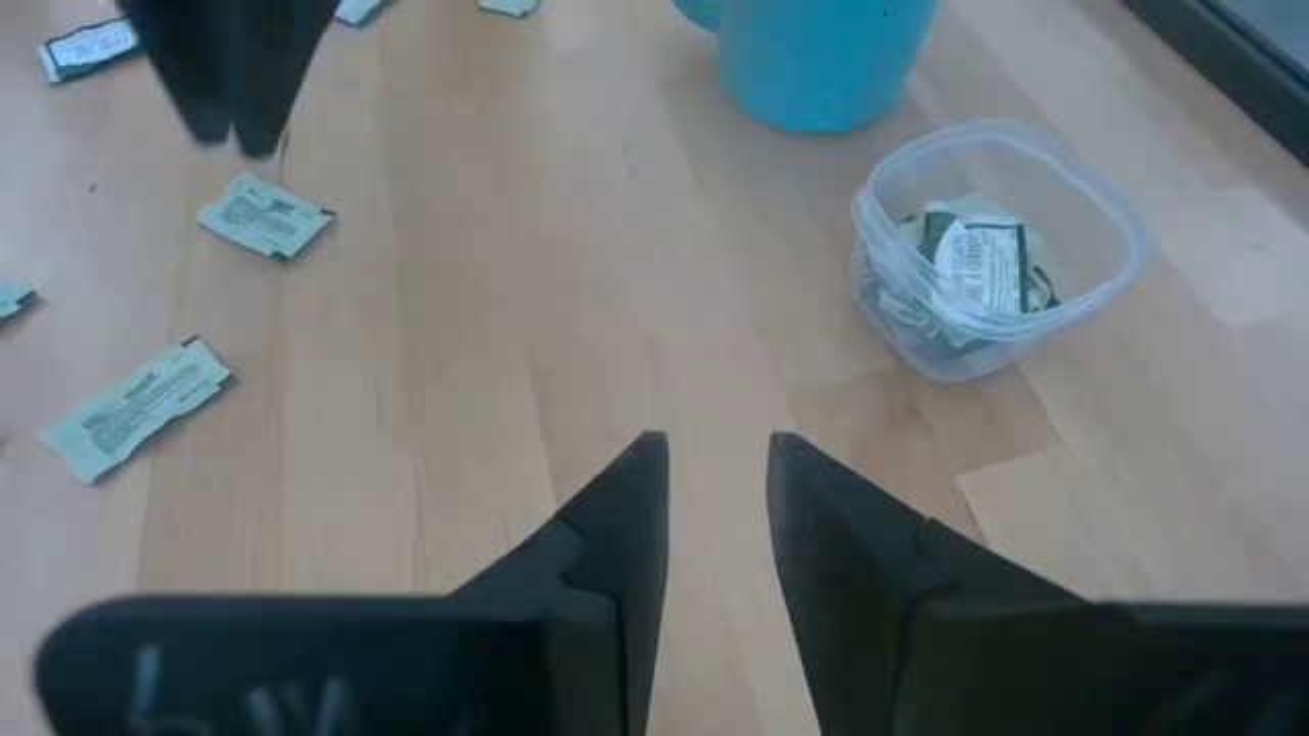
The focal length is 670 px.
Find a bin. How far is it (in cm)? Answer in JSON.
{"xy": [1082, 195], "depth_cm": 31.0}
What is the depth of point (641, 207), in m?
0.307
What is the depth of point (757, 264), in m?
0.289
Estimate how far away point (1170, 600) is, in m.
0.214
